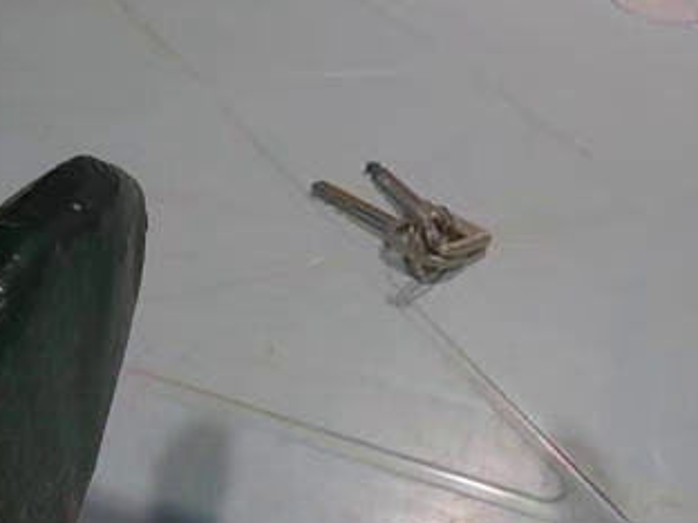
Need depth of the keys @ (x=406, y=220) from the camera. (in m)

0.280

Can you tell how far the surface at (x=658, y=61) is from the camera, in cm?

42.6

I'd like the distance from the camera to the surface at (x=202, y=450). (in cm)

20.6

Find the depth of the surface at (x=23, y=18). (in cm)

37.3

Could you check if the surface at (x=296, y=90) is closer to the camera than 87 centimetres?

yes

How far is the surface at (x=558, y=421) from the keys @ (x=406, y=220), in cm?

8.1

